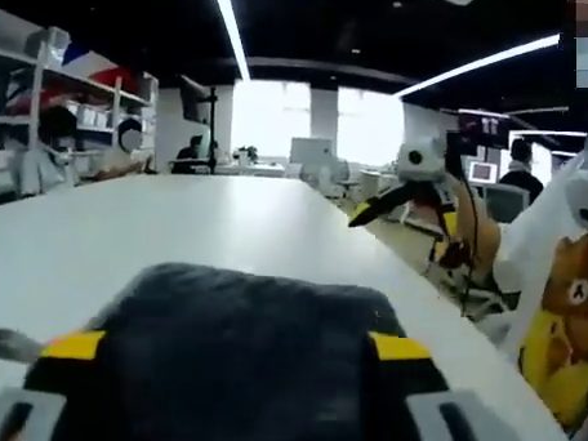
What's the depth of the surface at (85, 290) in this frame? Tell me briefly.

It's 0.234 meters away.

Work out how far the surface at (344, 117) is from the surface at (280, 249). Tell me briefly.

Just about 6.210 meters.

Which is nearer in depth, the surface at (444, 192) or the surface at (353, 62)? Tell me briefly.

The surface at (444, 192) is the nearer one.

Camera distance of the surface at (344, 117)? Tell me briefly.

Close to 6.024 meters.

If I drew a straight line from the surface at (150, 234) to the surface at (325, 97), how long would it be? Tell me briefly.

My estimate is 6.323 meters.

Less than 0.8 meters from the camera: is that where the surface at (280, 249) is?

yes

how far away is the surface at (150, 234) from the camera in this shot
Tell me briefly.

I'd say 0.461 meters.

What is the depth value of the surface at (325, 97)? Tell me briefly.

About 5.965 meters from the camera.

